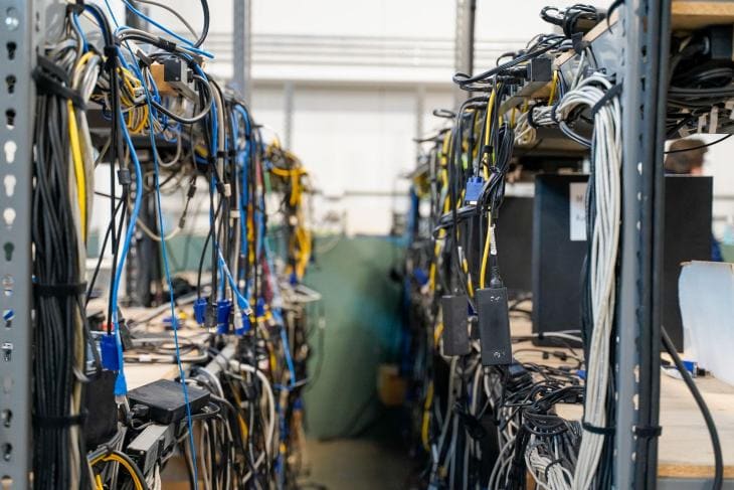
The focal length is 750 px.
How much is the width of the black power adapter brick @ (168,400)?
Just about 7.5 cm.
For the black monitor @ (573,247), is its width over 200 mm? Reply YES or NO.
YES
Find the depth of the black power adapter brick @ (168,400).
Depth: 124.5 cm.
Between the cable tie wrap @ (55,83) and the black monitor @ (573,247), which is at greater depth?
Farther: the black monitor
